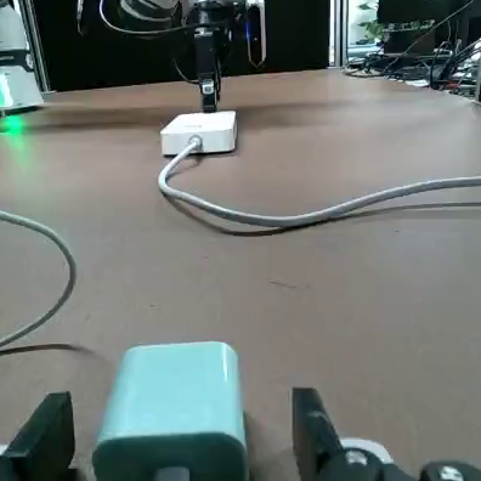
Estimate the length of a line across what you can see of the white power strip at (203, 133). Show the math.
Real size ≈ 8.7 cm
Edge pixels: (162, 136), (236, 131)
Size in the image = √((236 - 162)² + (136 - 131)²) = 74 px
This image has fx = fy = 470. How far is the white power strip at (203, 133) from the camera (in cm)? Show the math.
Depth = focal length · real size / size in the image = 470 · 8.7 / 74 = 55.3 cm
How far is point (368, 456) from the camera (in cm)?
10.2
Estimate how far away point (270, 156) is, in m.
0.528
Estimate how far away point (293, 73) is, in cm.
171.7
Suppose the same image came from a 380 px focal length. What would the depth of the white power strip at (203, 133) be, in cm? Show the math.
Depth = focal length · real size / size in the image = 380 · 8.7 / 74 = 44.7 cm
